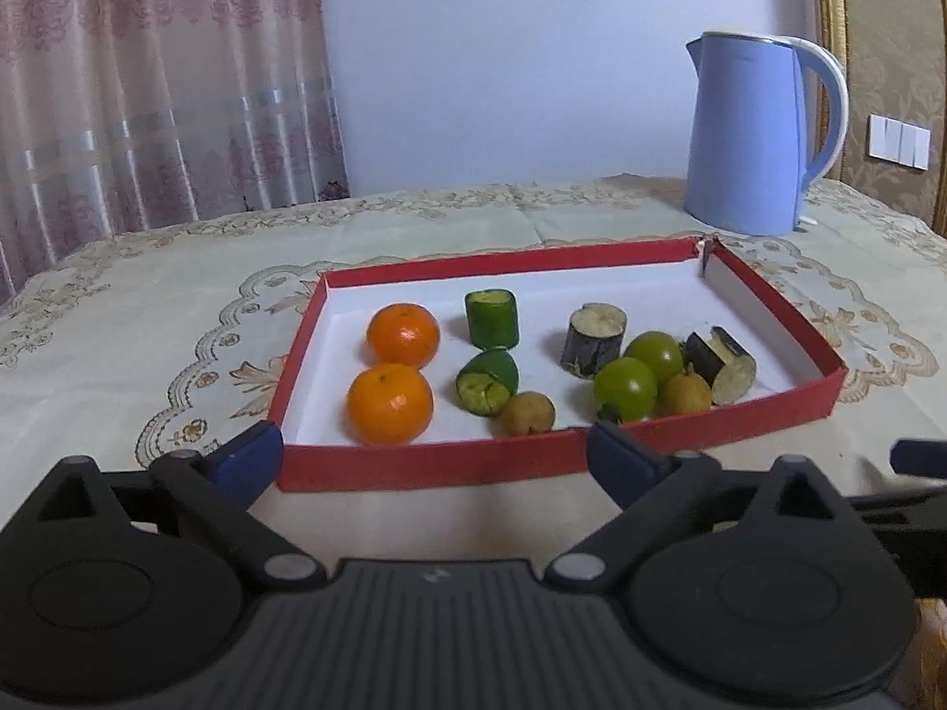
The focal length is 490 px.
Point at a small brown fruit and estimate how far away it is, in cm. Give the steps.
Pixel: (527, 413)
Opposite edges: (497, 417), (555, 409)
Size in the image = sqrt((555 - 497)**2 + (417 - 409)**2) = 59 px
Physical size ~ 2.8 cm
Depth = focal length * physical size / size in the image = 490 * 2.8 / 59 = 23.3 cm
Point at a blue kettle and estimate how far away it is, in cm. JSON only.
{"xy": [747, 133], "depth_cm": 43.9}
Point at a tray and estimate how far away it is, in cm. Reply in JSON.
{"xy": [424, 466], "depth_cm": 20.9}
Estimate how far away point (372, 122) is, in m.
1.29
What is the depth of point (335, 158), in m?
1.37
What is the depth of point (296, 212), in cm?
64.4
